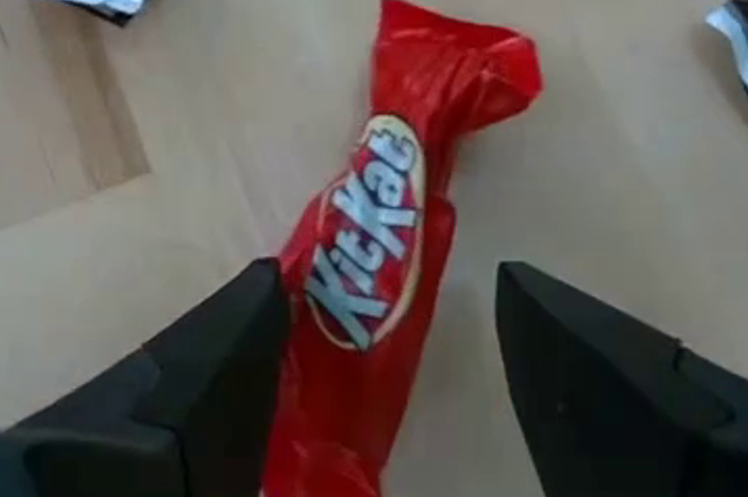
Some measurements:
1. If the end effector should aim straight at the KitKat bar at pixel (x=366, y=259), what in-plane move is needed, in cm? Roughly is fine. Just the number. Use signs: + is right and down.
0, -1
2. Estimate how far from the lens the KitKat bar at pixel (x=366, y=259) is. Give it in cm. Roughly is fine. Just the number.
10
